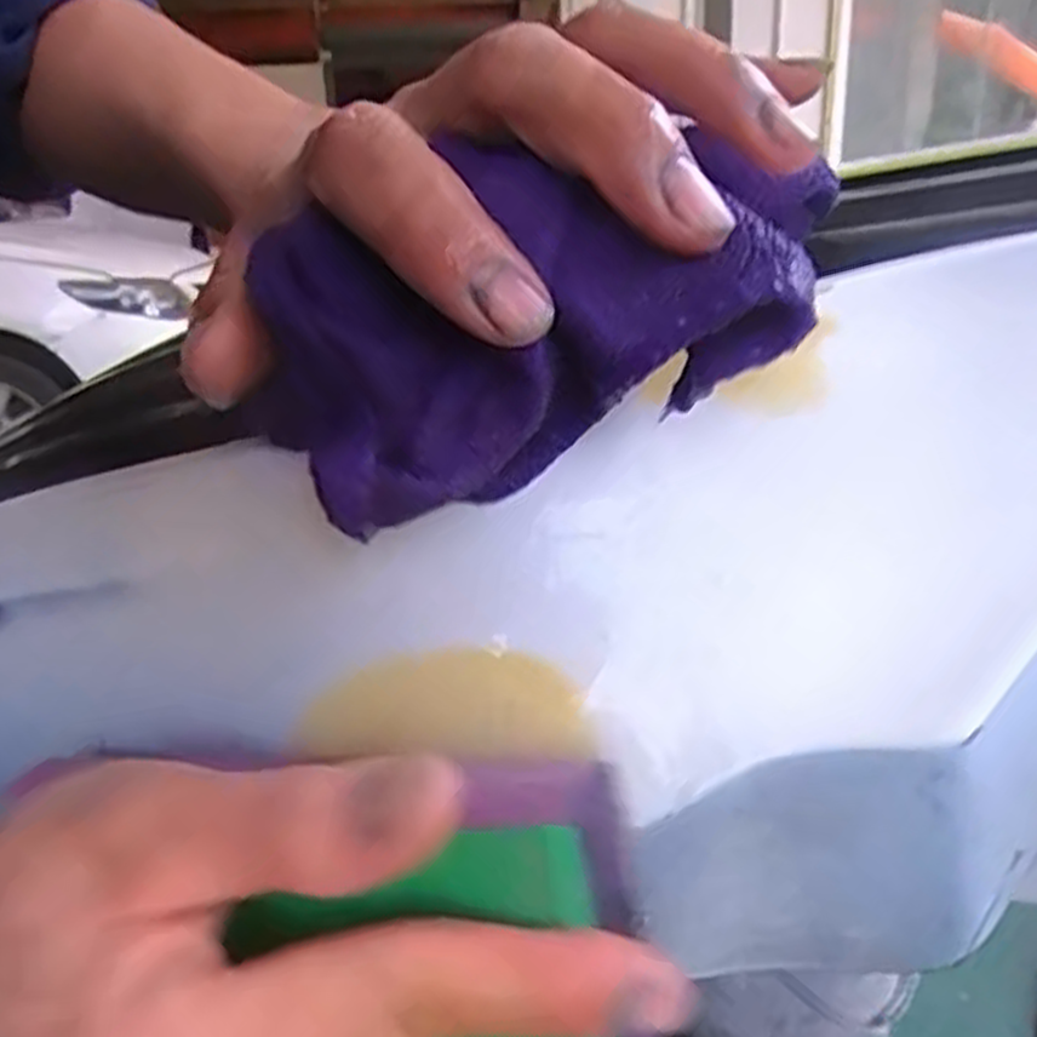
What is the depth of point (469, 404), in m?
0.161
